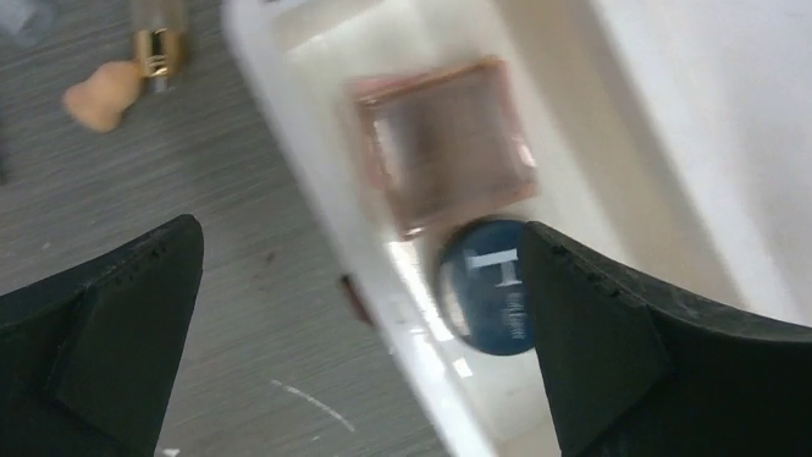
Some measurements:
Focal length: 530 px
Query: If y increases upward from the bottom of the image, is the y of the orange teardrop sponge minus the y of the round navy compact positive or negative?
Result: positive
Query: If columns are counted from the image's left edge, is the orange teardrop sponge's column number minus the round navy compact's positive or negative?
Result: negative
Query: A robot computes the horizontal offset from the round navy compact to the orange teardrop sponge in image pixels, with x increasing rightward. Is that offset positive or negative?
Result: negative
